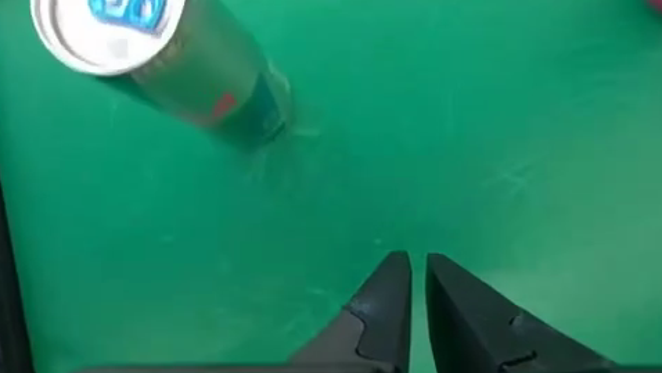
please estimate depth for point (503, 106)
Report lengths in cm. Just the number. 25.0
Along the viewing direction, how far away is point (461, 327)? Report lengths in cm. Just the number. 7.0
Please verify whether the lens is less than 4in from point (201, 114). no
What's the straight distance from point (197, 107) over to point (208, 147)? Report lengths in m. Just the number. 0.098
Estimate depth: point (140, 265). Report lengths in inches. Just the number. 11.1
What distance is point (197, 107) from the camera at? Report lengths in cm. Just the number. 18.4
